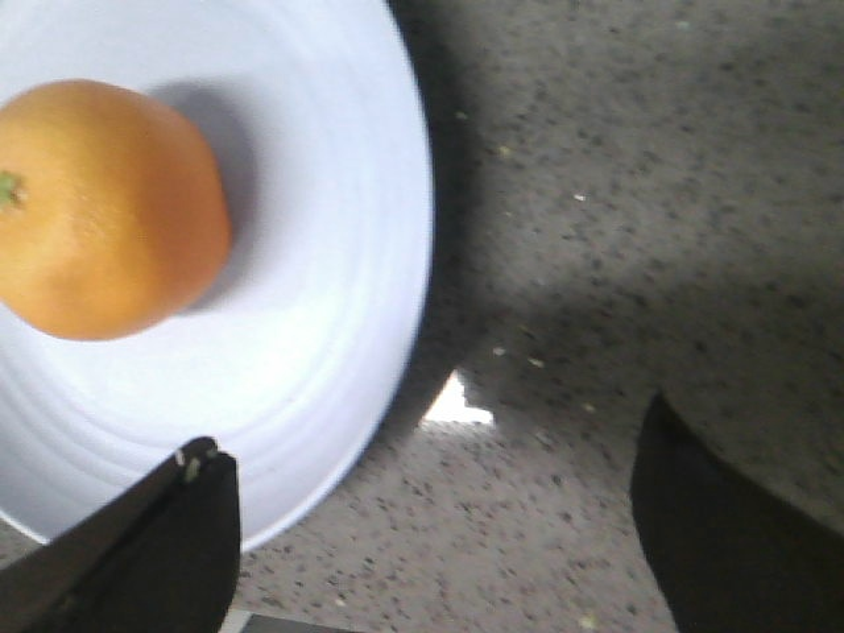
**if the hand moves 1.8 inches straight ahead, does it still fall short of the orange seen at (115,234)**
yes

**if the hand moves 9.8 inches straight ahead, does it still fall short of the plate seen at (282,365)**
no

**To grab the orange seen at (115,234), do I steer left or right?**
left

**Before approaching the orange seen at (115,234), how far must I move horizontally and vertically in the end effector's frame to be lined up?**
3.4 inches to the left, then 1.0 inches up

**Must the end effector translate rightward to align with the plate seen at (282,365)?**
no

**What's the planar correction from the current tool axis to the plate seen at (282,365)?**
1.9 inches to the left, then 1.1 inches down

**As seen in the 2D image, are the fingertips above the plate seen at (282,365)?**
no

